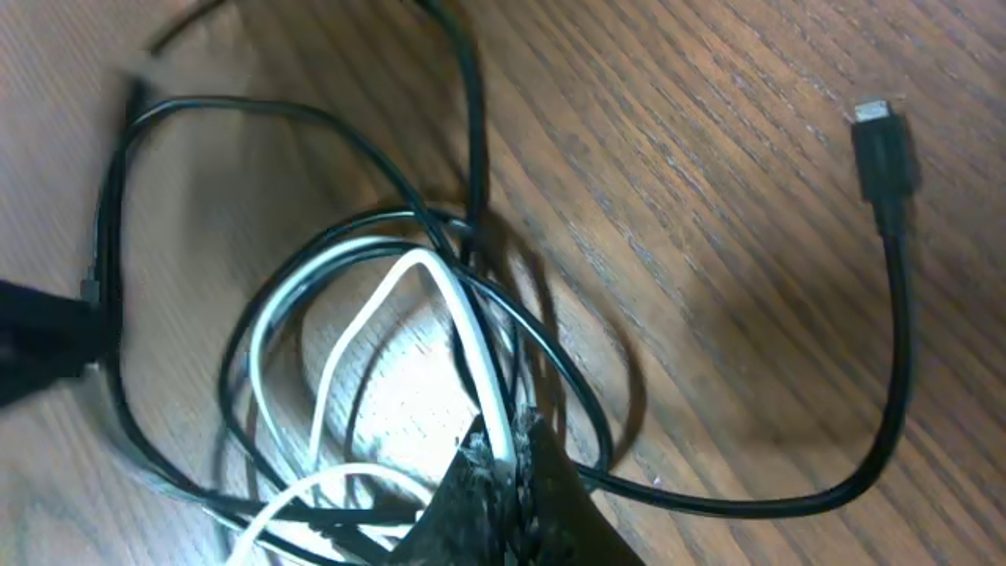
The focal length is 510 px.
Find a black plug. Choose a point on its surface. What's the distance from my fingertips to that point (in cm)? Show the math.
Where the fingertips would meet: at (497, 468), depth ≈ 9.5 cm
Black plug: at (882, 135), depth ≈ 13.8 cm
Forward = object depth - fingertip depth = 13.8 - 9.5 = 4.3 cm
Right of the fingertips ≈ 10.5 cm
Down from the fingertips ≈ -7.4 cm
Total distance = sqrt(forward^2 + right^2 + down^2) = sqrt(4.3^2 + 10.5^2 + (-7.4)^2) = 13.5 cm
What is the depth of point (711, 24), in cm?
15.3
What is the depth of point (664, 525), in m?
0.16
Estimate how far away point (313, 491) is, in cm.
19.2
